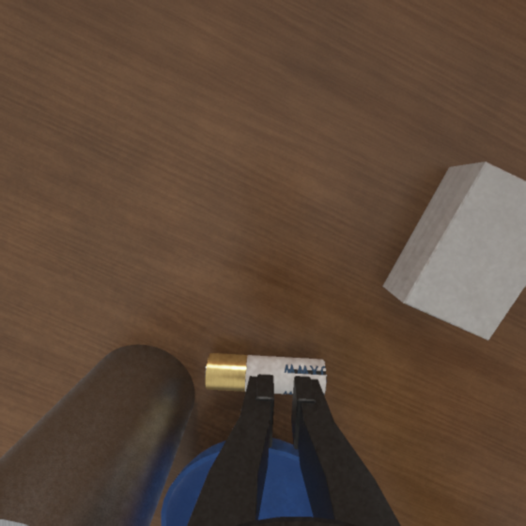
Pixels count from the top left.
How far are the gripper fingertips from the point at 29,157? Give it in inches. Digits only.
7.4

Is the block positioned to the left or right of the gripper in this frame?
right

How far forward along the gripper's pointing direction does the block sit relative to the gripper's fingertips? Give it in inches. Digits only.
0.7

Could you tell me how far to the left or right the mug is from the fingers? Give it in inches. Digits only. Positive means right.
-2.9

Based on the wrist camera, what up or down move of the end effector aligns it with the block? Give it in inches. Digits only. Use signs: + is up.
2.7

In the tool frame, what's the up-or-down component of the offset to the point at 25,72 from the tool axis? Give it in inches. Digits only. Count up as positive.
6.2

Lateral offset direction of the battery relative to the TCP: left or right?
left

Ignoring left-right and up-down, how far ahead of the fingers along the tool axis is the battery? Give it in inches. Digits only.
1.2

